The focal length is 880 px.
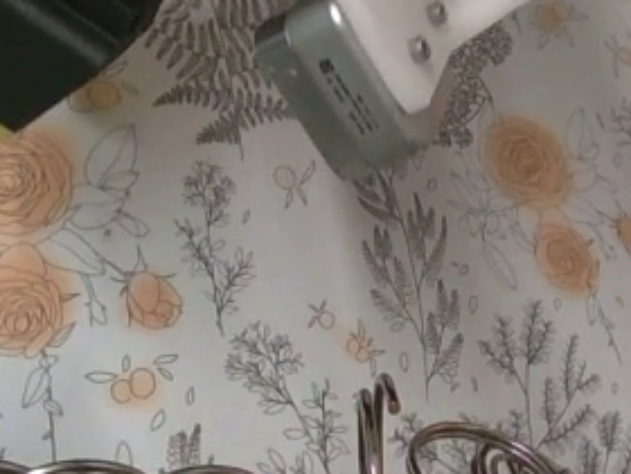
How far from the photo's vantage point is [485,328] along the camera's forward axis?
0.316 meters

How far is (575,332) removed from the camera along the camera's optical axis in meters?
0.329

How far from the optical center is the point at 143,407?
26.5cm

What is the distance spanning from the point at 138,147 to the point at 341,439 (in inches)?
4.56

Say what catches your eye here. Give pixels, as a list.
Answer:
- keyring [377,470]

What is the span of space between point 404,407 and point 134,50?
0.502 ft

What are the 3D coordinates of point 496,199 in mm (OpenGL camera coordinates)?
(71, 15, -339)

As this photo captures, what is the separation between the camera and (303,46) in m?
0.189

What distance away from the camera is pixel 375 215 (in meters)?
0.317

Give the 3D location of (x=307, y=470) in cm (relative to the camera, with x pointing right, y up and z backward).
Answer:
(-0.2, -7.2, -27.5)

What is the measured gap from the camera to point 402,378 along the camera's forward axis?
297 mm

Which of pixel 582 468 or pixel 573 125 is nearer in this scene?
pixel 582 468

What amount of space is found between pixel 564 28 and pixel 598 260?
0.111 meters

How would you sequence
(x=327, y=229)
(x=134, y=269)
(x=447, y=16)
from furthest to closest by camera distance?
(x=327, y=229) → (x=134, y=269) → (x=447, y=16)

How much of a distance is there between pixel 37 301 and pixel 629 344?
8.55 inches

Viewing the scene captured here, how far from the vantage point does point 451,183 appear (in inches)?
13.13

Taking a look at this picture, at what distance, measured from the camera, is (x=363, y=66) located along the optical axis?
18.8 cm

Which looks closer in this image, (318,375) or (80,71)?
(80,71)
